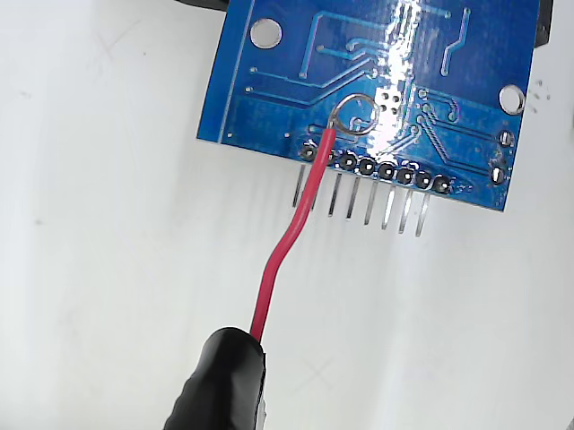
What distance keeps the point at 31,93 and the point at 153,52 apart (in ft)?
0.189

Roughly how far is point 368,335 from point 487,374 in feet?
0.194

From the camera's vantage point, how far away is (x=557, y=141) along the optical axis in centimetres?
24.7

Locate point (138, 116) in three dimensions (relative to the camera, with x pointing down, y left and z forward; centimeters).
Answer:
(-4.1, 6.7, 24.0)

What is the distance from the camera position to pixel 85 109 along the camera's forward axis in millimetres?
238

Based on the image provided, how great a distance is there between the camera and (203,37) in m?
0.238

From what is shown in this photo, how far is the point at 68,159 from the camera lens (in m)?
0.240

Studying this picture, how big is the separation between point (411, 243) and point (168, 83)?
0.386 ft

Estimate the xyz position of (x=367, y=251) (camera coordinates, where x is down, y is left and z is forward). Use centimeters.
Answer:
(1.4, -2.5, 24.9)

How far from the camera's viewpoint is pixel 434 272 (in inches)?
9.87

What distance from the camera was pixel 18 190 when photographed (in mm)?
240

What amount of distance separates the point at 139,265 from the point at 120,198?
0.094ft

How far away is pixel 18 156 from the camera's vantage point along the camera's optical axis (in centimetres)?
23.9

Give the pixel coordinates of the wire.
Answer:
[287, 243]

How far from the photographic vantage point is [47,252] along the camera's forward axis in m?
0.243

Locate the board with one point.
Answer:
[296,98]

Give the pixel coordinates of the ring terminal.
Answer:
(356, 114)

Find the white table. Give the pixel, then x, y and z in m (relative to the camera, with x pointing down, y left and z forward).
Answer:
[89, 270], at (0.022, 0.090, 0.245)
